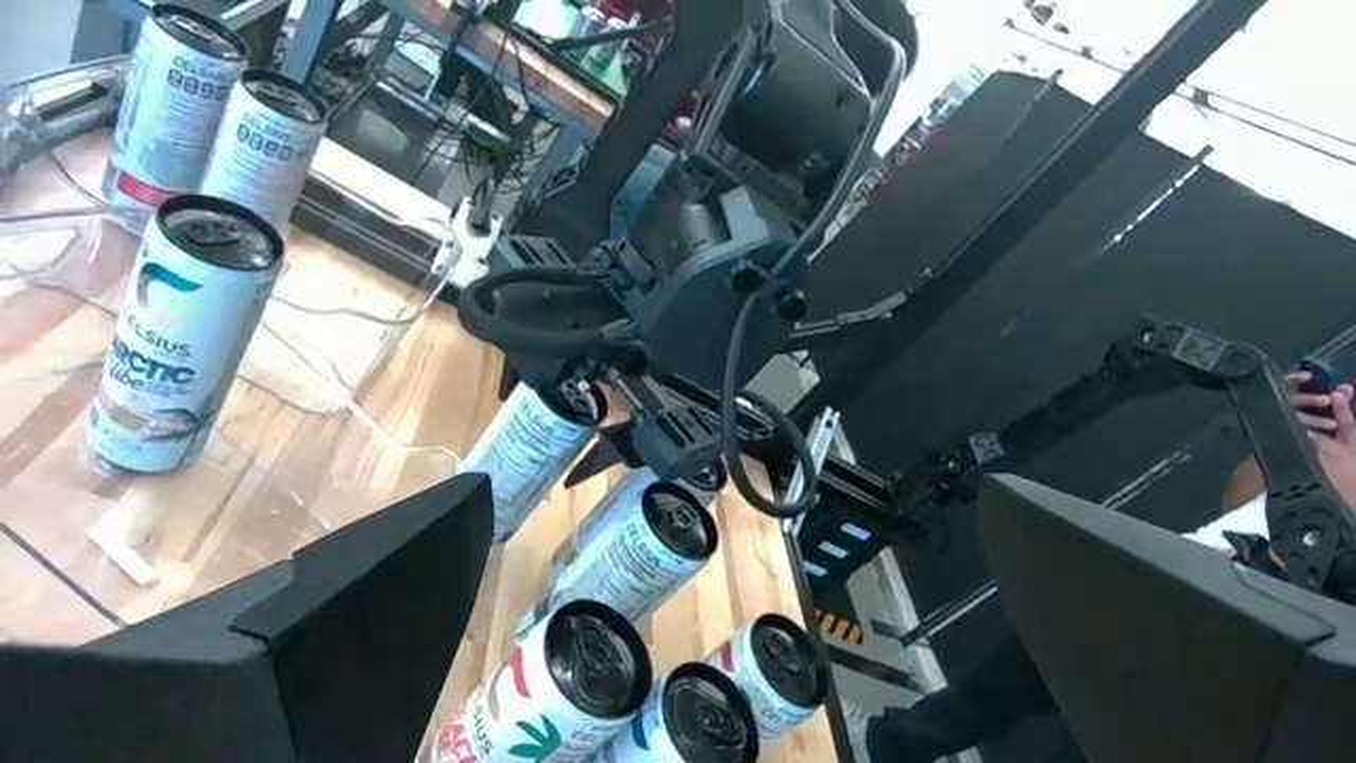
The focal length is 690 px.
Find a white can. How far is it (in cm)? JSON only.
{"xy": [765, 658], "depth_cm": 36.2}
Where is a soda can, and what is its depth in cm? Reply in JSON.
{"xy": [191, 54], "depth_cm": 42.9}
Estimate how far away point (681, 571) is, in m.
0.38
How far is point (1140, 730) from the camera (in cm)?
7.5
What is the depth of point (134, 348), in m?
0.34
